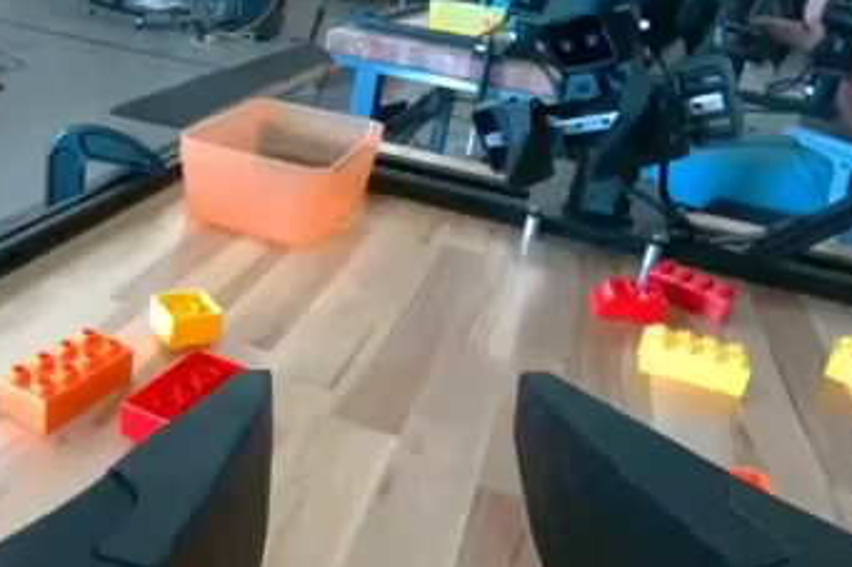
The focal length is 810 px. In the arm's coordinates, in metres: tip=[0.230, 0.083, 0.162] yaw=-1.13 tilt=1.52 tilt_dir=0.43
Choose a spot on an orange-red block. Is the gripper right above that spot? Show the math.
Orange-red block: at (48, 388)
Going straight down, the gripper lands: below the picture
Gap right in the picture ~ -0.128 m
Gap up in the picture ~ 0.235 m
Picture right, in the arm's axes = (cos(yaw), sin(yaw)) = (cos(-1.13), sin(-1.13)) = (0.427, -0.904)
Picture up, in the arm's axes = (-sin(yaw), cos(yaw)) = (0.904, 0.427)
Move = gap right * picture right + gap up * picture up = -0.128 * (0.427, -0.904) + 0.235 * (0.904, 0.427) = (0.158, 0.216) m
Target = tip + move = (0.230, 0.083) + (0.158, 0.216) = (0.388, 0.299) m
Length of the move = sqrt(0.158**2 + 0.216**2) = 0.268 m
Lined up (within 0.02 m)? 0.268 >= 0.02, so no
